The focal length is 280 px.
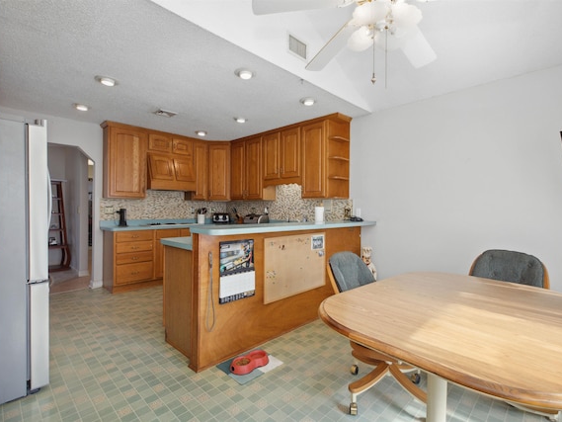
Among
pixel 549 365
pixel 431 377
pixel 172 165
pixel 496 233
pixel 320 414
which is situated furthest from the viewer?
pixel 172 165

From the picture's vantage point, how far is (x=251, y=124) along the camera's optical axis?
4.25 metres

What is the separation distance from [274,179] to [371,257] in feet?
6.31

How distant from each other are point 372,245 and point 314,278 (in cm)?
111

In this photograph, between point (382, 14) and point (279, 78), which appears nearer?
point (382, 14)

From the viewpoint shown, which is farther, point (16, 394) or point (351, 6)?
point (351, 6)

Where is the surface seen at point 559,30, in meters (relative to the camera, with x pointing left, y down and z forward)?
(-2.19, -1.42, 2.14)

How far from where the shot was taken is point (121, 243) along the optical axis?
4041 mm

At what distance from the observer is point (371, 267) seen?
360 centimetres

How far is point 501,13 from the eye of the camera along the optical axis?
85.4 inches

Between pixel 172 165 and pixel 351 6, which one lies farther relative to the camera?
pixel 172 165

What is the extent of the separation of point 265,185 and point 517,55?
3435 mm

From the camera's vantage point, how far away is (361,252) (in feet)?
12.2

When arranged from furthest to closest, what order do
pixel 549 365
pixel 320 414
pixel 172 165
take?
1. pixel 172 165
2. pixel 320 414
3. pixel 549 365

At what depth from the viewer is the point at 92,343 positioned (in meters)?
2.59

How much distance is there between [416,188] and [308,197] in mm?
1399

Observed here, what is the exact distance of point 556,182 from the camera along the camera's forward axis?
7.73 ft

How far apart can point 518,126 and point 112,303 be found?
489 cm

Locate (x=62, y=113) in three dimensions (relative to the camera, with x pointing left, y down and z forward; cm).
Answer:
(292, -131, 387)

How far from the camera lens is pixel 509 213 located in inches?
103

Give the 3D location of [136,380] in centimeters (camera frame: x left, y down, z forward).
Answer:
(102, 120, 202)

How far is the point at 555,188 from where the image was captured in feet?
7.75

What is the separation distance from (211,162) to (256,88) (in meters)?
2.67
